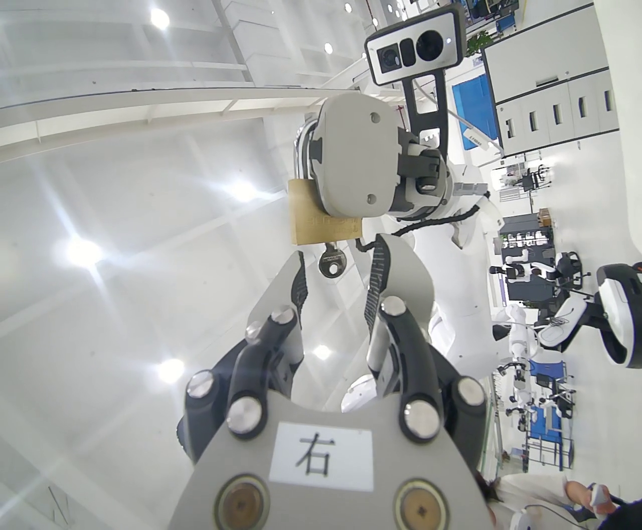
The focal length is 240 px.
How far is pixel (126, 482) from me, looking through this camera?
It's 223.5 centimetres away.

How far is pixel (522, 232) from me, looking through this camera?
It's 386.7 centimetres away.

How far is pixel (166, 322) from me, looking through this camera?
It's 282.4 centimetres away.

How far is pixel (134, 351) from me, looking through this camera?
It's 256.2 centimetres away.

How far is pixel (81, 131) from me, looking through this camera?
It's 232.9 centimetres away.

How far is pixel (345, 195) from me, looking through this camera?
It's 11.6 centimetres away.

